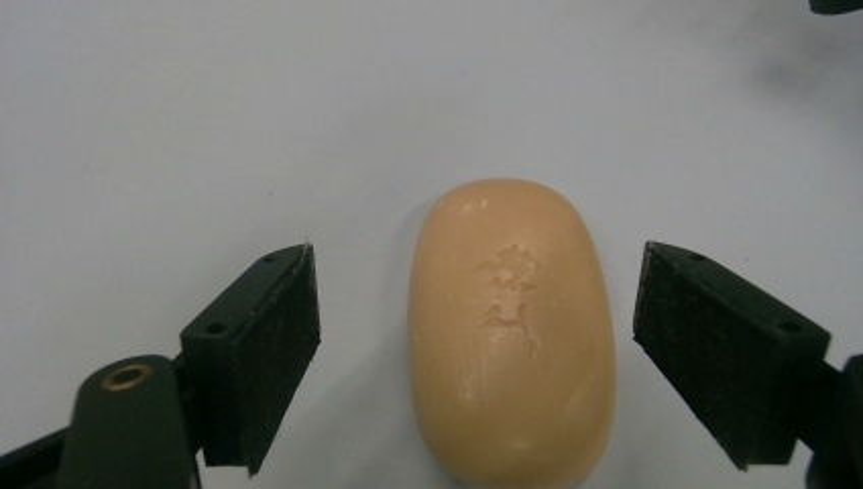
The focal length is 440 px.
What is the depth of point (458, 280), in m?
0.131
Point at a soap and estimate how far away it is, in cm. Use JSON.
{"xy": [507, 310], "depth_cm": 12.6}
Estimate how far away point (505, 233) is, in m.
0.138
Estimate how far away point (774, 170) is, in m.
0.168
